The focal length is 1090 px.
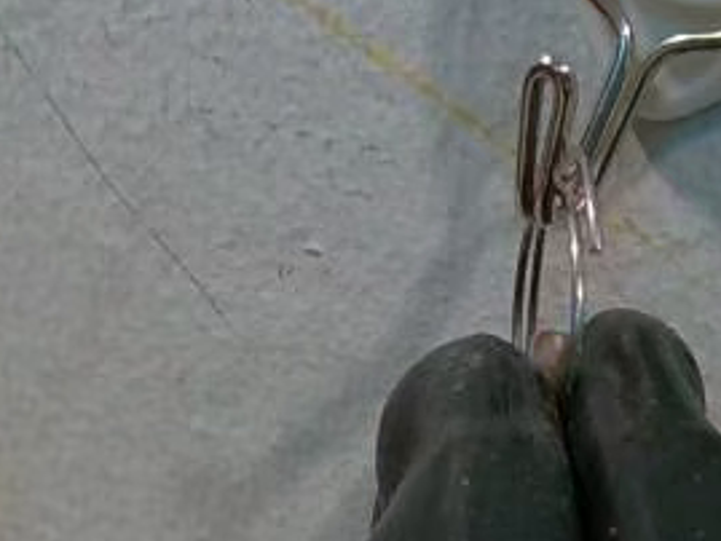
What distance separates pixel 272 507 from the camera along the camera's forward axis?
0.513 feet

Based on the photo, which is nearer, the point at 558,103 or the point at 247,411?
the point at 558,103

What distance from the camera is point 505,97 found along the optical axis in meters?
0.125

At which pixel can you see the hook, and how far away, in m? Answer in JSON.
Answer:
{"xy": [666, 41], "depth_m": 0.112}

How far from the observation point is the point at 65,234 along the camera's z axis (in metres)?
0.169

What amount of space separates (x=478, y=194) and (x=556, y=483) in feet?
0.195

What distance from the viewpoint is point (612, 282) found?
0.416 ft

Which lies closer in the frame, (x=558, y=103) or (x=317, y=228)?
(x=558, y=103)

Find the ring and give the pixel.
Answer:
(532, 253)

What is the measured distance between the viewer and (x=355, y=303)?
0.142 metres

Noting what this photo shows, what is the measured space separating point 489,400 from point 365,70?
6.0 centimetres

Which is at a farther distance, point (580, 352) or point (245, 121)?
point (245, 121)

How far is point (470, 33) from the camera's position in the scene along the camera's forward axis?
12.7 cm

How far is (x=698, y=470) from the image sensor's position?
7.2cm

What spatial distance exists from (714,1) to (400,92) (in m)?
0.041

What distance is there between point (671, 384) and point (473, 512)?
3.1 centimetres

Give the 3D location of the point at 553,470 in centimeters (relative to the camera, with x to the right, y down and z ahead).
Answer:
(1.4, 1.4, 7.7)

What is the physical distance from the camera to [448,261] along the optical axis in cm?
13.3

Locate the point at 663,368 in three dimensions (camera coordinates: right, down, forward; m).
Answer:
(0.027, 0.009, 0.096)
